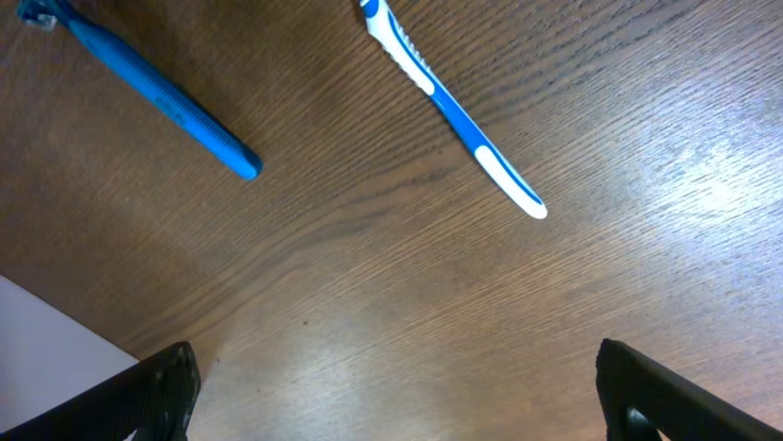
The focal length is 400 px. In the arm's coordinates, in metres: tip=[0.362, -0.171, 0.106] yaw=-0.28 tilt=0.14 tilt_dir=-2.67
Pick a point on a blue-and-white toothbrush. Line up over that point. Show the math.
Blue-and-white toothbrush: at (384, 28)
Spot straight below the gripper: (413, 173)
Offset right in the picture ≈ -0.012 m
Offset up in the picture ≈ 0.065 m
Picture right, in the arm's axes = (cos(yaw), sin(yaw)) = (cos(-0.28), sin(-0.28)) = (0.961, -0.276)
Picture up, in the arm's axes = (-sin(yaw), cos(yaw)) = (0.276, 0.961)
Move = offset right × picture right + offset up × picture up = -0.012 × (0.961, -0.276) + 0.065 × (0.276, 0.961) = (0.006, 0.066) m
Target = tip + move = (0.362, -0.171) + (0.006, 0.066) = (0.368, -0.105) m
Distance to move = √(0.006² + 0.066²) = 0.066 m
Lined up already (within 0.02 m)? 0.066 ≥ 0.02, so no
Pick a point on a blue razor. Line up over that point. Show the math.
Blue razor: at (151, 85)
Spot straight below the gripper: (413, 173)
Offset right in the picture ≈ -0.113 m
Offset up in the picture ≈ 0.043 m
Picture right, in the arm's axes = (cos(yaw), sin(yaw)) = (cos(-0.28), sin(-0.28)) = (0.961, -0.276)
Picture up, in the arm's axes = (-sin(yaw), cos(yaw)) = (0.276, 0.961)
Move = offset right × picture right + offset up × picture up = -0.113 × (0.961, -0.276) + 0.043 × (0.276, 0.961) = (-0.097, 0.073) m
Target = tip + move = (0.362, -0.171) + (-0.097, 0.073) = (0.265, -0.098) m
Distance to move = √((-0.097)² + 0.073²) = 0.121 m
Lined up already (within 0.02 m)? 0.121 ≥ 0.02, so no
